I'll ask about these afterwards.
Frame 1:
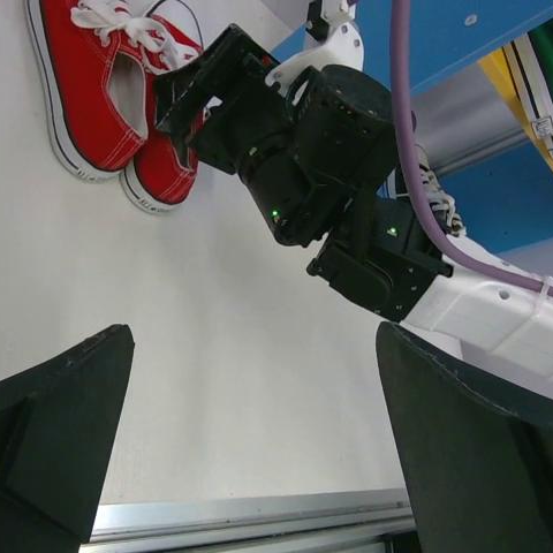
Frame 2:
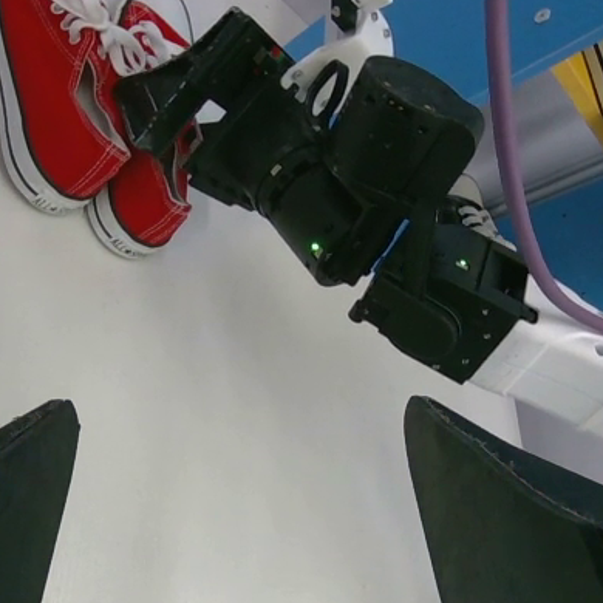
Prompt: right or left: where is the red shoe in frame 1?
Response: Left

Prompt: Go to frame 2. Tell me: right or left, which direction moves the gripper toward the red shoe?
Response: Left

